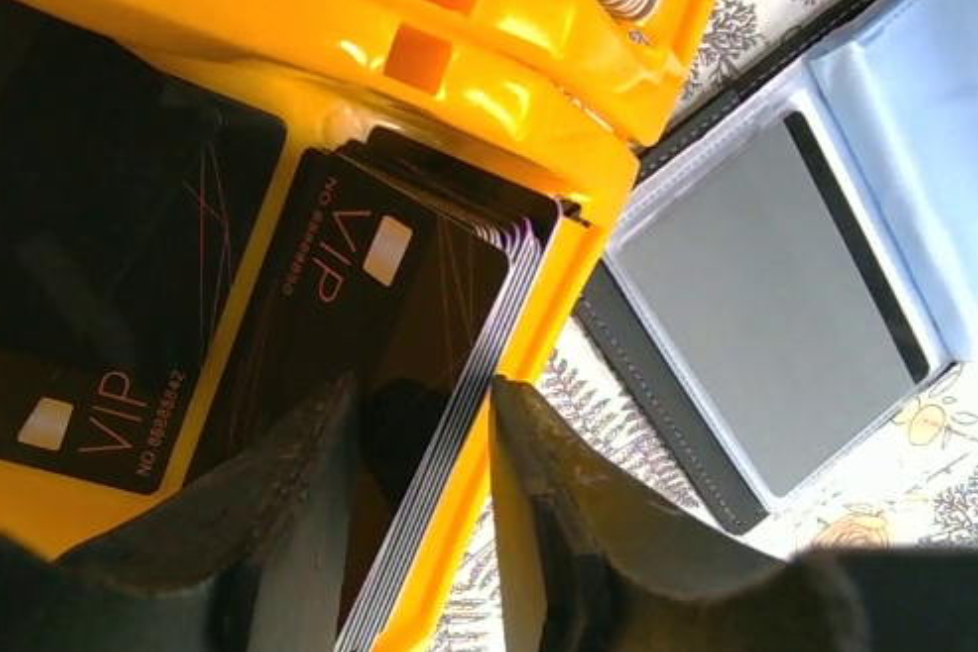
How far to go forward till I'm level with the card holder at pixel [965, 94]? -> The card holder at pixel [965, 94] is 8.1 cm ahead.
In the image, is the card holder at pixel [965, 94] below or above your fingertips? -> The card holder at pixel [965, 94] appears above the fingertips in the image.
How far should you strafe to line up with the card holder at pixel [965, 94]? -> My estimate is 12.5 cm to the right.
